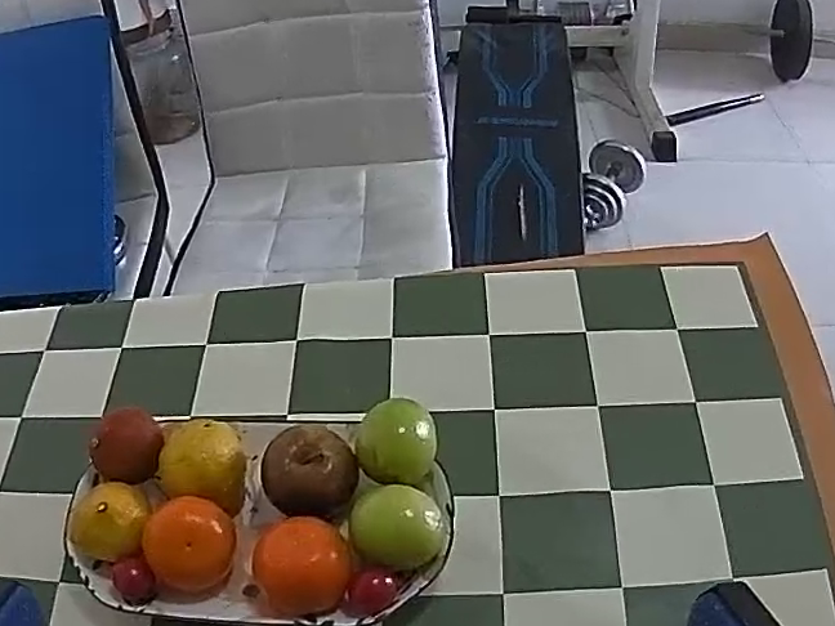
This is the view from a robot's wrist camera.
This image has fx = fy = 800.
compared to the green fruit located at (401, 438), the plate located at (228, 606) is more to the left in this shot.
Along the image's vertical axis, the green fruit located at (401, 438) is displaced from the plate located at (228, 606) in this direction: up.
